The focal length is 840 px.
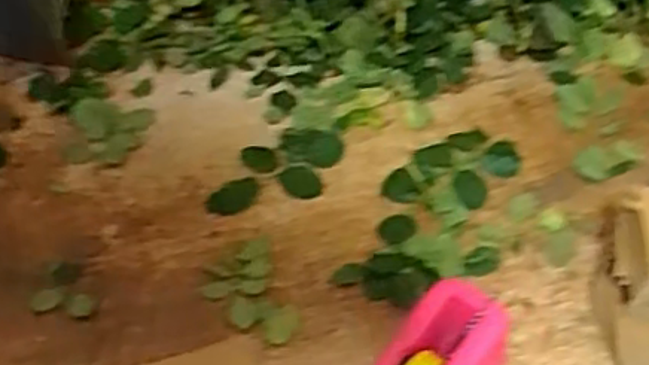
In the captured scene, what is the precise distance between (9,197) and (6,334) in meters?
0.174

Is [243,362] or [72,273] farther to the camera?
[72,273]

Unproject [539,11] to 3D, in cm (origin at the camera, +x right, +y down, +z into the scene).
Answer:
(24.4, -19.2, 97.9)

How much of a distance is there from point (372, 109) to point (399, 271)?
21.1cm

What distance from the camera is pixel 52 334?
2.474 feet

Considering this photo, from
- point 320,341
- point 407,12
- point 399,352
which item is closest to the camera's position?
point 399,352

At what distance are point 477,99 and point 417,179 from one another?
136 mm

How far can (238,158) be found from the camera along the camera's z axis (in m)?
0.874

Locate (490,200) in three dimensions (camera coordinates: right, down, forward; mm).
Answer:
(163, 18, 830)

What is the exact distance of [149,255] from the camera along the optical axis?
2.640ft

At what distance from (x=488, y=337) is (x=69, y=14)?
0.724 meters

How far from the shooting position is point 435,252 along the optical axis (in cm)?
77.6

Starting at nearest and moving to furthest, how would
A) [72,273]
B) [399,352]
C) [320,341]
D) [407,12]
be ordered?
[399,352], [320,341], [72,273], [407,12]

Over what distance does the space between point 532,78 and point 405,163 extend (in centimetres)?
19.1

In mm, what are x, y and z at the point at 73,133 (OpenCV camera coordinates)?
(-274, -52, 926)

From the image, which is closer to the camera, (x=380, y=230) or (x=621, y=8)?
(x=380, y=230)

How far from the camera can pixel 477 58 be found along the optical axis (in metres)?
0.950

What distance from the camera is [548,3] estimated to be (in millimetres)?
974

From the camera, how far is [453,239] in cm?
79.7

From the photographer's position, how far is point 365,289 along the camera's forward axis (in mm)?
761

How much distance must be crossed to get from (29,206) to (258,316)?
285 mm

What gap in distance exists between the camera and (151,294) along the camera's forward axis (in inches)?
30.62

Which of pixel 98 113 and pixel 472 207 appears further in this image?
pixel 98 113
